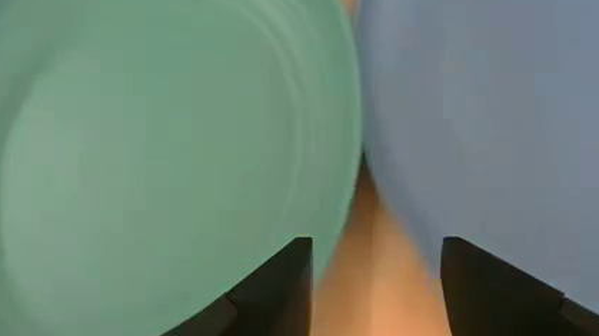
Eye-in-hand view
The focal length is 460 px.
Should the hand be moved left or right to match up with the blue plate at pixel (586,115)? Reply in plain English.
Easy: right.
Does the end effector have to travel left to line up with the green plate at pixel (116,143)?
Yes.
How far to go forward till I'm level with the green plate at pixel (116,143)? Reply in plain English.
It's 0.119 m.
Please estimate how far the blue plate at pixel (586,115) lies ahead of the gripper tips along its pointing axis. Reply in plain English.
Roughly 0.073 m.
